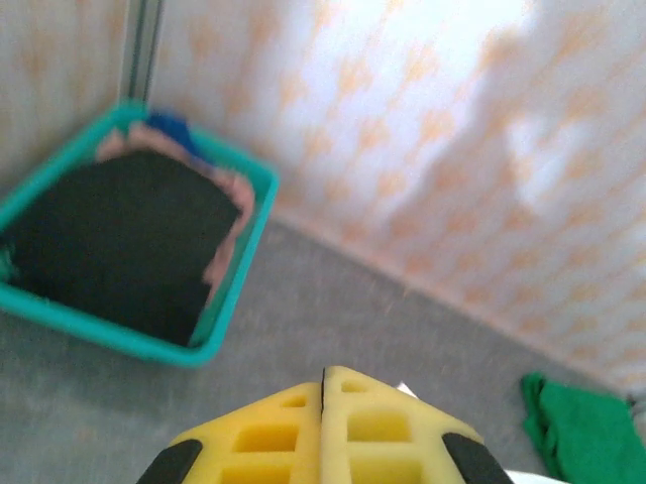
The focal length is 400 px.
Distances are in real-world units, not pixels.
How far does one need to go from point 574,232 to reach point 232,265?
555 millimetres

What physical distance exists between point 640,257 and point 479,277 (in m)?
0.254

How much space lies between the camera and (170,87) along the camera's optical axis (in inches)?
24.81

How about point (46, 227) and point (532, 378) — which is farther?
point (532, 378)

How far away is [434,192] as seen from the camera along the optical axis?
2.157 feet

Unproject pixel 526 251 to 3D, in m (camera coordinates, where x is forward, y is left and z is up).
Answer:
(0.699, -0.369, -0.015)

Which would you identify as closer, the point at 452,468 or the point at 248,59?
the point at 452,468

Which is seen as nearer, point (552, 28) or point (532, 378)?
point (552, 28)

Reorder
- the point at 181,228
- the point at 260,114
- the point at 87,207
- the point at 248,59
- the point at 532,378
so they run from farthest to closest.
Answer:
1. the point at 532,378
2. the point at 260,114
3. the point at 248,59
4. the point at 181,228
5. the point at 87,207

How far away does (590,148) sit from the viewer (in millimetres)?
556

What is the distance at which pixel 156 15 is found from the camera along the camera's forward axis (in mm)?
544

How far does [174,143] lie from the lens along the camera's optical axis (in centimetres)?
58.6

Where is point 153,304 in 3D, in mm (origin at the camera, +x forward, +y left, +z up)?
(473, 196, -73)

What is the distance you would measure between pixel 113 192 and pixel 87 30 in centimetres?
18.9

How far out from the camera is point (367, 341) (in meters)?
0.648

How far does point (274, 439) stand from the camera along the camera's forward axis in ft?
0.218

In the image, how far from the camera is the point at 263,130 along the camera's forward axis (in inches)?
25.49

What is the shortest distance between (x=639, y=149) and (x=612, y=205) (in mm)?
95

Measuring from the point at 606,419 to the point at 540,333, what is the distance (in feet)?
0.601

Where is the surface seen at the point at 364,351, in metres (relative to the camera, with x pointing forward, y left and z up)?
(0.633, -0.075, -0.173)

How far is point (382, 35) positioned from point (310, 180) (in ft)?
0.853

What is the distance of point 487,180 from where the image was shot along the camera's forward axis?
625 millimetres

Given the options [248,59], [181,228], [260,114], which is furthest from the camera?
[260,114]
